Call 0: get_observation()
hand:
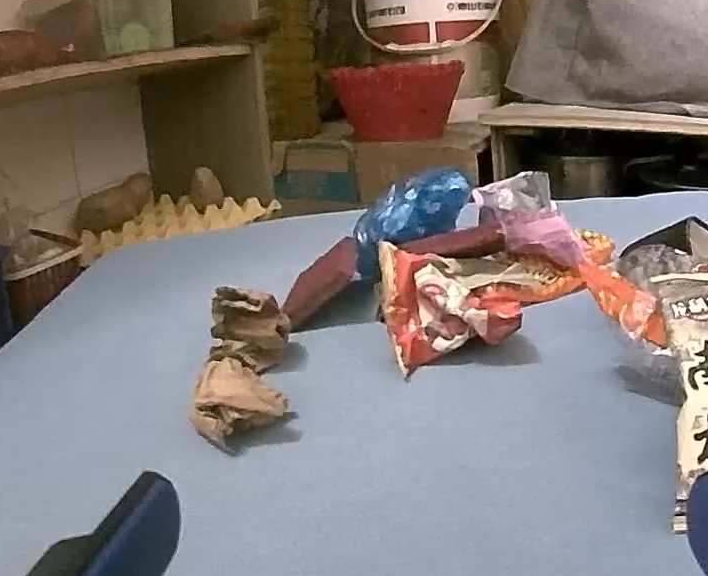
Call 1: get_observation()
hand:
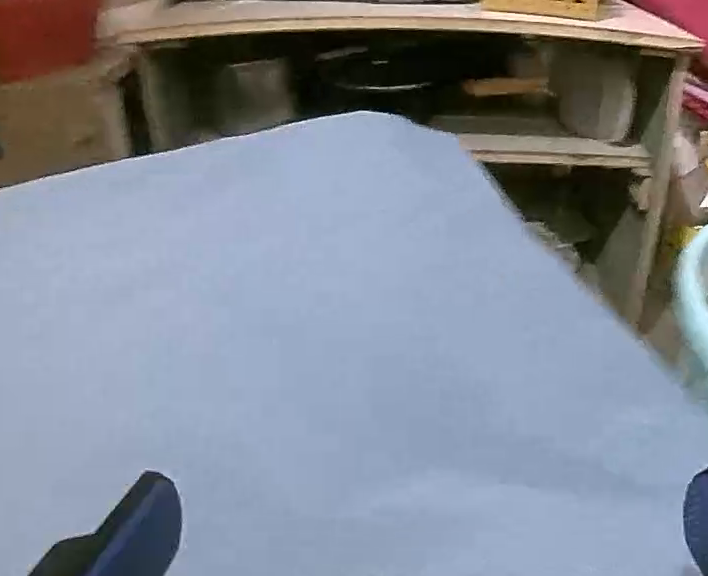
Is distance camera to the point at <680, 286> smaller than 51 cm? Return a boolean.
true
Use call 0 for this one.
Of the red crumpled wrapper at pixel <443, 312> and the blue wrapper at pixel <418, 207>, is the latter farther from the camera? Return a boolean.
true
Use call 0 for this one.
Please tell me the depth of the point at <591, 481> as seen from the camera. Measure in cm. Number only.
24.4
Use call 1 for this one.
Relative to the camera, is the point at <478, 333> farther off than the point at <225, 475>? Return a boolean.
true
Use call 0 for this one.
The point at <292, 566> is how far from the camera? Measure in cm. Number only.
22.3
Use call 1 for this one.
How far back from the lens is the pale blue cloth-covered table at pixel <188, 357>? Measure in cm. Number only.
30.2
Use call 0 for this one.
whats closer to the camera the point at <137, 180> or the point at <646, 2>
point at <646, 2>
